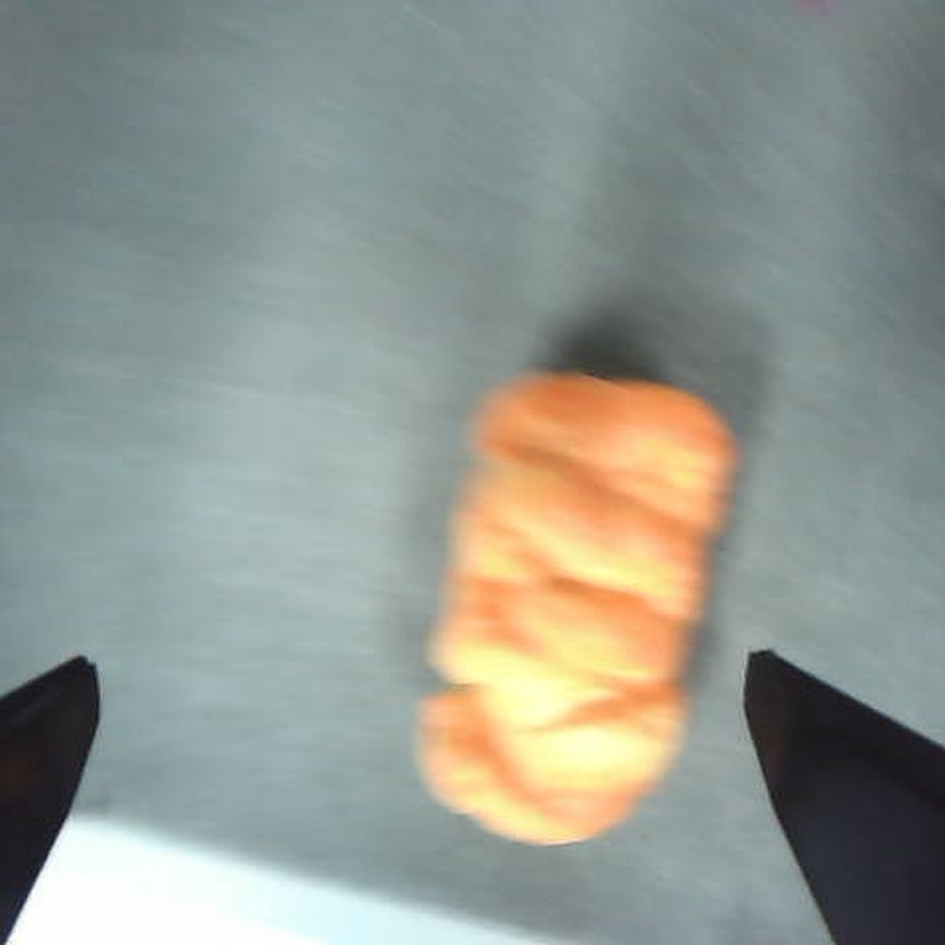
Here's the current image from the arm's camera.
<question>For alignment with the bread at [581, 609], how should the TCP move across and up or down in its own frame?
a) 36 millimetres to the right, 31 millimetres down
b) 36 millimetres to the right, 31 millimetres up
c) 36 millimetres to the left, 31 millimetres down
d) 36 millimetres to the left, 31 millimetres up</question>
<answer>a)</answer>
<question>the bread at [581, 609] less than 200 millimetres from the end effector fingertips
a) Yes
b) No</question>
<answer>a)</answer>
